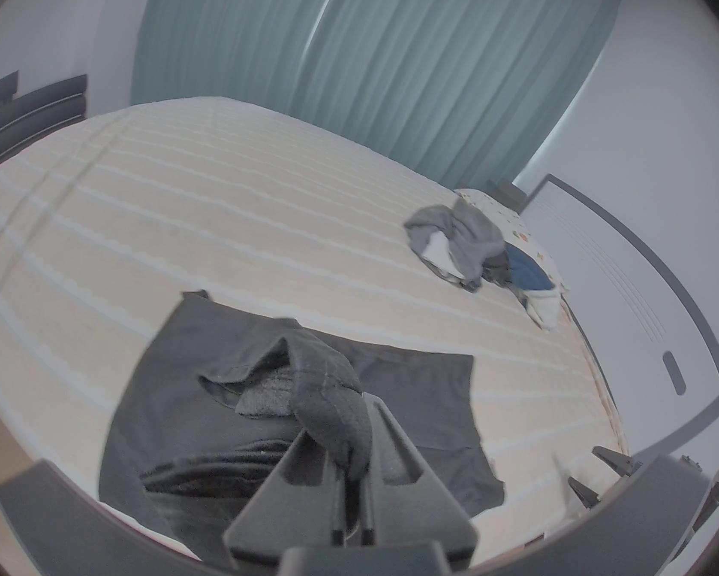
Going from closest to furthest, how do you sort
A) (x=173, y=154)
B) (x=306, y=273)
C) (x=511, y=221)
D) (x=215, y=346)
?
(x=215, y=346) < (x=306, y=273) < (x=173, y=154) < (x=511, y=221)

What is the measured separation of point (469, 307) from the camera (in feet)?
1.39

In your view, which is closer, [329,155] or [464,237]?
[464,237]

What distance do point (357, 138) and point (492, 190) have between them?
43.14 inches

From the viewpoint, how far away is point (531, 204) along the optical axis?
1.13 meters

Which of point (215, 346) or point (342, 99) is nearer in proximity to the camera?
point (215, 346)

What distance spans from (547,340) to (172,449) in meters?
0.78

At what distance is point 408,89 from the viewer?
1.08 meters

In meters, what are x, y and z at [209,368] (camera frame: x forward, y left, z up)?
(0.152, 0.121, -0.066)

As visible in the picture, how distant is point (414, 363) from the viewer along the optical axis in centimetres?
26.5

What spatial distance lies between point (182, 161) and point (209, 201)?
17.8cm

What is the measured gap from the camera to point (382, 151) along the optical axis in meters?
1.38

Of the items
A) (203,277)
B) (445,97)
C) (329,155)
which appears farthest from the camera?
(445,97)

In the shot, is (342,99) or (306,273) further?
(342,99)

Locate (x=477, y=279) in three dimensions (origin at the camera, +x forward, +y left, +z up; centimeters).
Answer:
(45.0, -25.5, 1.8)

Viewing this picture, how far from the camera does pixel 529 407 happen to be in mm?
308

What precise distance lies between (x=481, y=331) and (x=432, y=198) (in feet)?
2.19

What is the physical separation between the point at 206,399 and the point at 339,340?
14.7cm

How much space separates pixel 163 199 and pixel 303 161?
405 mm

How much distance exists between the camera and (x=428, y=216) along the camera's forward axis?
0.50m

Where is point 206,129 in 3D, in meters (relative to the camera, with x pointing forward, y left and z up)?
(0.485, 0.452, 0.471)

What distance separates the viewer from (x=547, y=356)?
17.70 inches

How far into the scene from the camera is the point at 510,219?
0.96m
